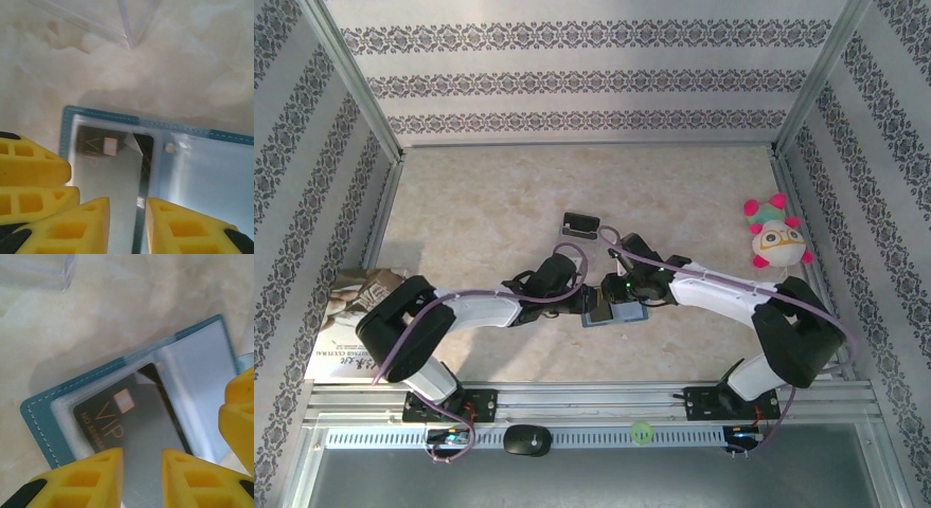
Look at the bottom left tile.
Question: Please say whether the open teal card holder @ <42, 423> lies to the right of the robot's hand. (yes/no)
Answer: No

